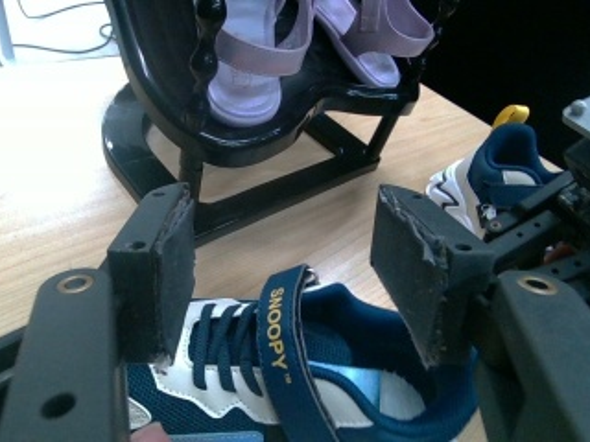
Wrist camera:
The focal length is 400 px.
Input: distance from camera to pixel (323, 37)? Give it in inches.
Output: 13.8 in.
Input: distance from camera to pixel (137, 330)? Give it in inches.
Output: 3.1 in.
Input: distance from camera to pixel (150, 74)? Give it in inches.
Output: 9.2 in.
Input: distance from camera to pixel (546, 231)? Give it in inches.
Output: 8.7 in.
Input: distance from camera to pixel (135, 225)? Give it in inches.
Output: 3.3 in.
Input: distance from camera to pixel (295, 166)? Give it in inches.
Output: 16.7 in.
